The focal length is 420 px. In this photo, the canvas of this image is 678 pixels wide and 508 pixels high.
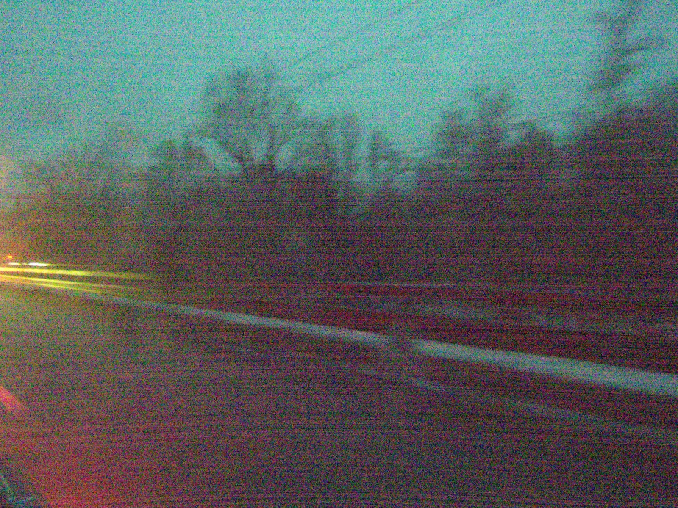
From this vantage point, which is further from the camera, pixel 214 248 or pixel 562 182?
pixel 562 182

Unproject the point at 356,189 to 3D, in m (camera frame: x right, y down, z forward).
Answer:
(1.82, -6.58, 44.51)

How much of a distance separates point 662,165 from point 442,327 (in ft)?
76.6

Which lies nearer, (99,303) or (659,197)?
(99,303)

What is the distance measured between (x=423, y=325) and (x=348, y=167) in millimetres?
34025

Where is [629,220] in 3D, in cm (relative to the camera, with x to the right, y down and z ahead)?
(1770, -200, 2629)

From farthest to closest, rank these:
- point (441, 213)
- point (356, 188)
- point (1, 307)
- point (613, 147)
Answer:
point (356, 188), point (613, 147), point (441, 213), point (1, 307)

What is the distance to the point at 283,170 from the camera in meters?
45.5

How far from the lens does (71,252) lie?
224 feet

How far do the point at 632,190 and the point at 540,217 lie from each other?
6.28 meters

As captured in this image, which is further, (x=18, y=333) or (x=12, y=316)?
(x=12, y=316)

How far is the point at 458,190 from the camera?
40.6m

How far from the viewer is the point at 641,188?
25936 millimetres

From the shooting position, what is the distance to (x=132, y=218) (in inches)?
2030

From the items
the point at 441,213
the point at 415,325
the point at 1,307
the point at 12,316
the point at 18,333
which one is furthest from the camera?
the point at 441,213

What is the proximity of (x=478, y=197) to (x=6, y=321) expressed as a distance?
108 feet

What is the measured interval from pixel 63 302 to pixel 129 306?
2.66 meters

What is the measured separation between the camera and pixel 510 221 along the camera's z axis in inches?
1374

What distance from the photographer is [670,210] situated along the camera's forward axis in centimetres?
2509

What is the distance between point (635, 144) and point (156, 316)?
2779 centimetres

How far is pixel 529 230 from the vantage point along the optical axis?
41631 mm

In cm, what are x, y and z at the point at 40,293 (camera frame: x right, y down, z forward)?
(-1306, 168, 1818)

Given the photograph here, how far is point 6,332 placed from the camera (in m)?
8.84
